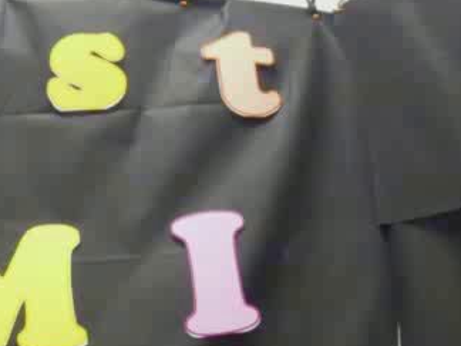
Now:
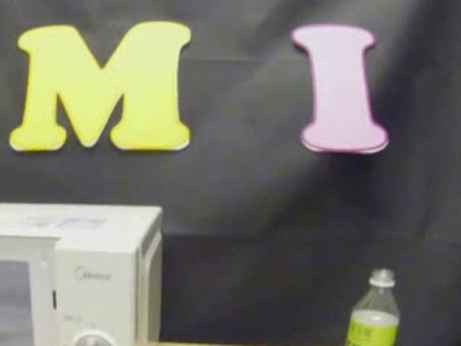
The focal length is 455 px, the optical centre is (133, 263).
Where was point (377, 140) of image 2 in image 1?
[251, 319]
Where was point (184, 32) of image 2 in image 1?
[73, 234]
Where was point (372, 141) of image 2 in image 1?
[246, 321]
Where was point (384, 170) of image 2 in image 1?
[262, 337]
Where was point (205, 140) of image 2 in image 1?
[101, 338]
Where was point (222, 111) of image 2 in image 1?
[114, 309]
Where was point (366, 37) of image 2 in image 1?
[236, 220]
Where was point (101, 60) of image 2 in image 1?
[1, 268]
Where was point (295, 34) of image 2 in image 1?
[173, 226]
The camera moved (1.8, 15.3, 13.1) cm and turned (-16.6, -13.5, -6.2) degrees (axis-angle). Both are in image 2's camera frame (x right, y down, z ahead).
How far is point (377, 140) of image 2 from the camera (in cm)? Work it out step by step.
Match in image 1: (251, 319)
Lens distortion: too large to triangulate
Depth ≈ 74.0 cm
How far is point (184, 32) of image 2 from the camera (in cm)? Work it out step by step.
Match in image 1: (73, 234)
Lens distortion: too large to triangulate
Depth ≈ 77.2 cm
